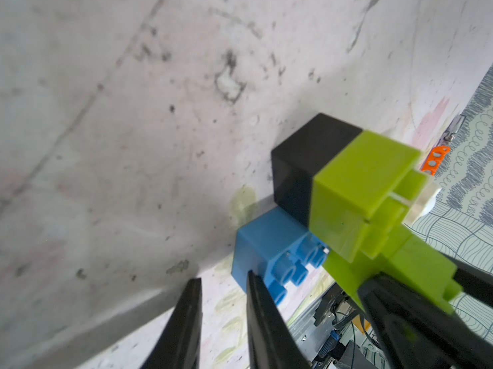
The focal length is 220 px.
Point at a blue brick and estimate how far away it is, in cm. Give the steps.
Location: (277, 246)
Opposite edges: (244, 225), (299, 284)
Size in the image = √((299 - 244)² + (284 - 225)²) = 81 px
Physical size ≈ 3.4 cm
Distance = focal length · physical size / size in the image = 220 · 3.4 / 81 = 9.2 cm
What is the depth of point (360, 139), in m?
0.08
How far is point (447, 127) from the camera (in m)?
0.37
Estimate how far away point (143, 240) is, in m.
0.07
